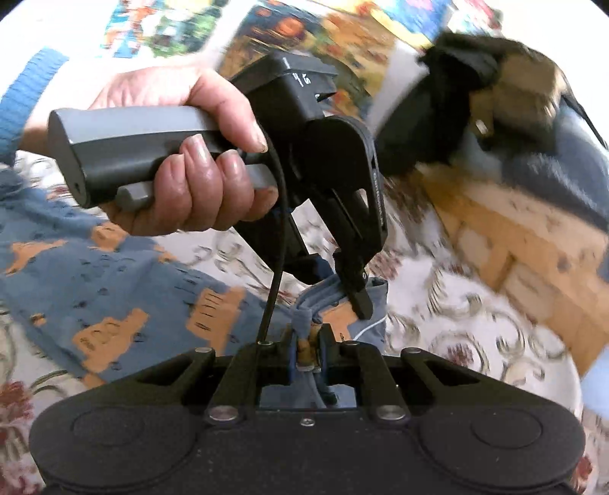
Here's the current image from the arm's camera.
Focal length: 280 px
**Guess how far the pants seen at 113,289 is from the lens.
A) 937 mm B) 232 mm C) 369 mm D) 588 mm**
B)

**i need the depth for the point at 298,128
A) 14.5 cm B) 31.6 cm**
A)

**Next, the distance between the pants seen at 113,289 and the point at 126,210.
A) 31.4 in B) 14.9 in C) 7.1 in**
C)

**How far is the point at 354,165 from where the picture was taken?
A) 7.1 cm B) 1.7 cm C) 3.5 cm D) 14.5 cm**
D)

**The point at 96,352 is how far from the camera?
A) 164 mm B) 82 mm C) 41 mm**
A)

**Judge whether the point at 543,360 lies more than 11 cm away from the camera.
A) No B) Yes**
B)

